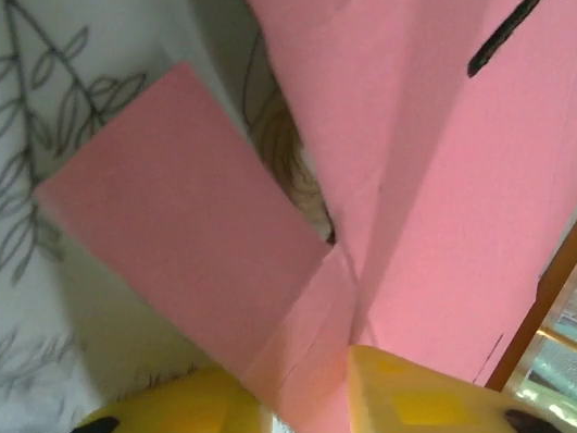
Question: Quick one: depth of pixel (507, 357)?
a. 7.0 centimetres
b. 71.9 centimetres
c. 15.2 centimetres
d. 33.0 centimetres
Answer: d.

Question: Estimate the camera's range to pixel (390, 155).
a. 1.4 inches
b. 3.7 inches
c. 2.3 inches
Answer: b.

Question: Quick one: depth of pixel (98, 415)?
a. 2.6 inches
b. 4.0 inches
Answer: a.

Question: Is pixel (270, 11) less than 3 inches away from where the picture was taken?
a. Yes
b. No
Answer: a.

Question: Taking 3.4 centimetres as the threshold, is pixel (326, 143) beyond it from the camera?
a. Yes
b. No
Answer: a.

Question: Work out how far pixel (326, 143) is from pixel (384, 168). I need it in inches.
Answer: 0.8 inches

